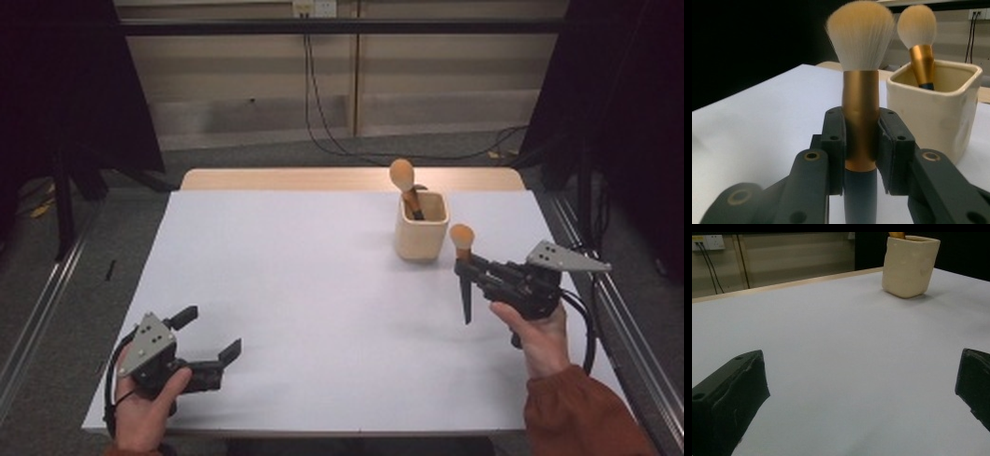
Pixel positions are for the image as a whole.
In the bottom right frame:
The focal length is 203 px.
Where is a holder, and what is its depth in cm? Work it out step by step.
Position in the image: (911, 264)
Edges: (884, 261), (932, 270)
Span in the image = sqrt((932 - 884)^2 + (270 - 261)^2) = 49 px
True span: about 9.9 cm
Depth = focal length * true span / span in the image = 203 * 9.9 / 49 = 41.0 cm
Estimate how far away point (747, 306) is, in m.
0.37
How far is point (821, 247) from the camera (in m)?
1.60
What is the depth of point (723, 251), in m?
1.24
